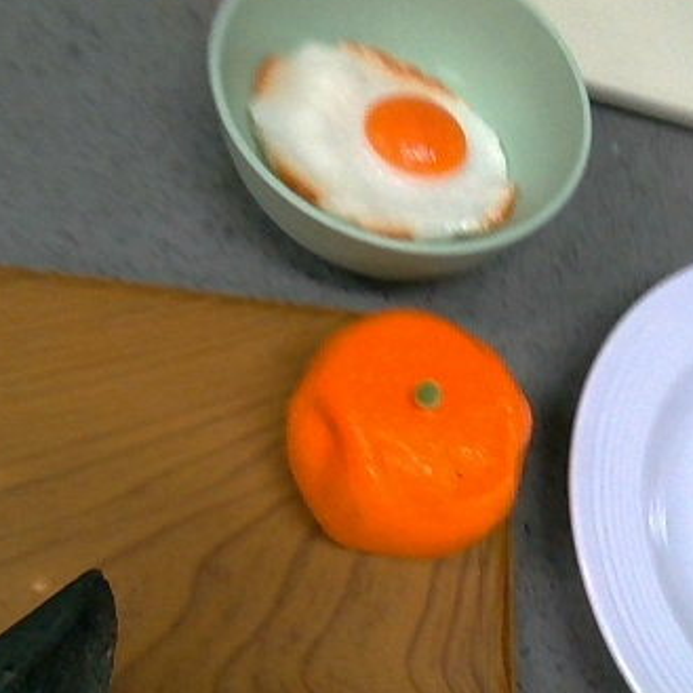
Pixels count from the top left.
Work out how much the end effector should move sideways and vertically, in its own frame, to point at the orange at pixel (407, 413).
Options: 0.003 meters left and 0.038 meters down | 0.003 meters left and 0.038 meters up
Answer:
0.003 meters left and 0.038 meters down
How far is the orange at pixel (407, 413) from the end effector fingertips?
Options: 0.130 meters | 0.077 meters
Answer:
0.130 meters
